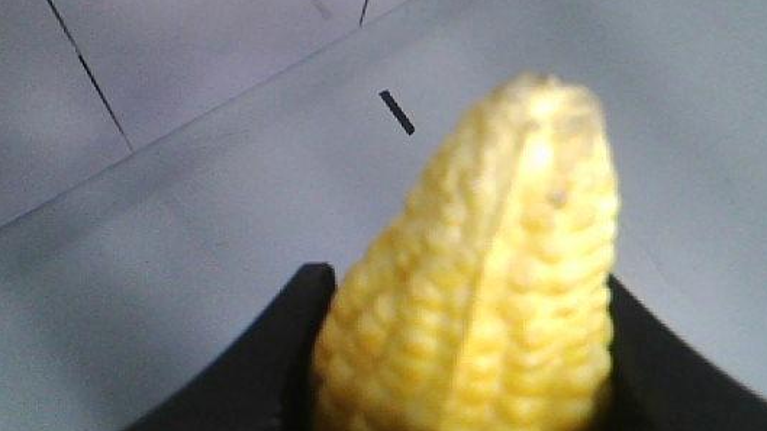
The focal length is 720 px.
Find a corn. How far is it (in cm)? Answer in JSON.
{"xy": [463, 356], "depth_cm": 8.6}
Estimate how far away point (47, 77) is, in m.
0.74
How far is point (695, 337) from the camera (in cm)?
129.5
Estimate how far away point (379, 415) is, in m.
0.09
